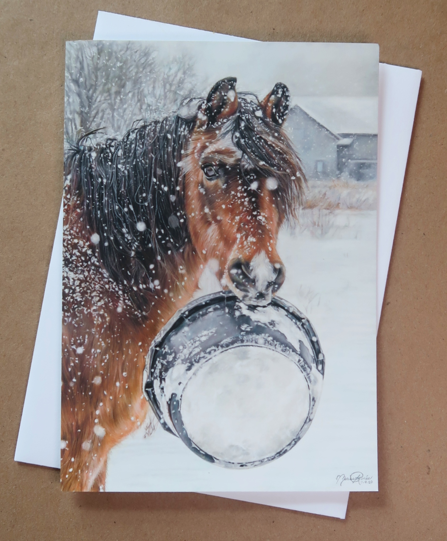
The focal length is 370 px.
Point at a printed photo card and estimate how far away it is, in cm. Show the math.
Location: (219, 268)
Edges: (219, 489), (222, 44)
Apparent size = √((222 - 219)² + (489 - 44)²) = 445 px
True size ≈ 17.5 cm
Distance from the camera = focal length · true size / apparent size = 370 · 17.5 / 445 = 14.6 cm
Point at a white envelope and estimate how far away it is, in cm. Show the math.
Location: (48, 322)
Edges: (37, 462), (389, 68)
Apparent size = √((389 - 37)² + (462 - 68)²) = 528 px
True size ≈ 21.3 cm
Distance from the camera = focal length · true size / apparent size = 370 · 21.3 / 528 = 14.9 cm
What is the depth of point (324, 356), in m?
0.148
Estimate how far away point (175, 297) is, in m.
0.146
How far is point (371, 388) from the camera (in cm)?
14.8
